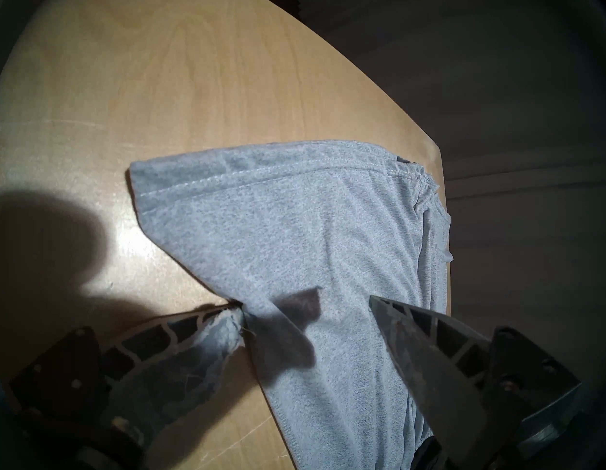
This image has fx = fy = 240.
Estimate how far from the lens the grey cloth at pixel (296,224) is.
~0.137 m.
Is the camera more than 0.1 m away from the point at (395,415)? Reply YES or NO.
YES.
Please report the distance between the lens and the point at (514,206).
~0.746 m.
